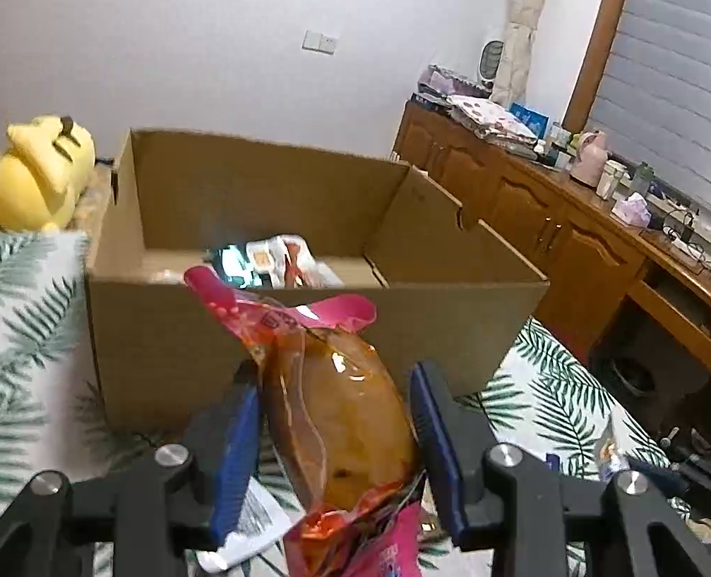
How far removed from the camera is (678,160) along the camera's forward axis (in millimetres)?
1389

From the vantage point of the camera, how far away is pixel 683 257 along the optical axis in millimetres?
1201

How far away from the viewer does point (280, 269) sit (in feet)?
1.388

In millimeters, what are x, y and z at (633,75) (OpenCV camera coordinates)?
(1282, -943, 1494)

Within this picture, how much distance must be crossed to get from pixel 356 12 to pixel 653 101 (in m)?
1.471

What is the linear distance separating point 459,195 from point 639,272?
95.3cm

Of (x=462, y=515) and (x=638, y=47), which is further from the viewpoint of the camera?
(x=638, y=47)

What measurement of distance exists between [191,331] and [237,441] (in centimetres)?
13.1

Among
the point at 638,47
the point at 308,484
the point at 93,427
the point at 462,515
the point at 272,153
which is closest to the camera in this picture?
the point at 462,515

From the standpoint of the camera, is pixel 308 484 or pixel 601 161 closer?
pixel 308 484

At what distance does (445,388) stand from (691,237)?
1.758 m

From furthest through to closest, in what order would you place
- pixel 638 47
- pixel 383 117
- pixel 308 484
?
1. pixel 383 117
2. pixel 638 47
3. pixel 308 484

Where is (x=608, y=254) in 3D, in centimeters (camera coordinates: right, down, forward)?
(86.8, -10.5, 129.7)

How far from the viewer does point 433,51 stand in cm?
210.7

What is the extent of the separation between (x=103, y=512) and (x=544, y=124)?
218.5 centimetres

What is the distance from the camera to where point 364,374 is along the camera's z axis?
0.349 ft

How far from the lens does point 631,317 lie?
1370 millimetres

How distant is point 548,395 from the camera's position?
397 mm

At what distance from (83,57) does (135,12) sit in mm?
301

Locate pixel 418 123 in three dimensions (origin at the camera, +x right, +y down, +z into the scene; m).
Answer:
(0.341, -0.875, 2.179)

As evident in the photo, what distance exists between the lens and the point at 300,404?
100 millimetres

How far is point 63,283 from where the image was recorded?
1.062ft

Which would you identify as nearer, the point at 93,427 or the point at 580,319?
the point at 93,427
